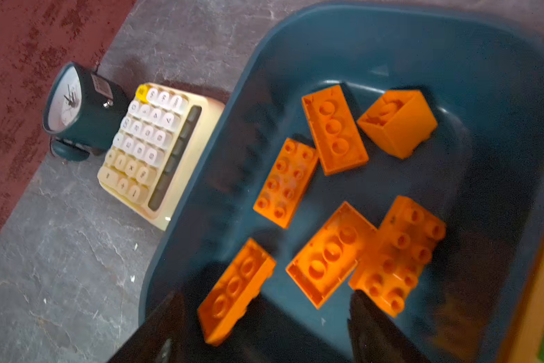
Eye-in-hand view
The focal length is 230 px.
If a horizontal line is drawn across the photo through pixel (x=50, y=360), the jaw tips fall above it.
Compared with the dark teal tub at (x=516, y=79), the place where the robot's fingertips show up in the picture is lower.
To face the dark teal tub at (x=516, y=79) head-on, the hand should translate 12 cm to the right and 8 cm up.
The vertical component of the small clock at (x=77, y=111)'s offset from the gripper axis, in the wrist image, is 4 cm up.
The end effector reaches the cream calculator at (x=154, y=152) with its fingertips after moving 11 cm to the left, 0 cm up and 15 cm forward.
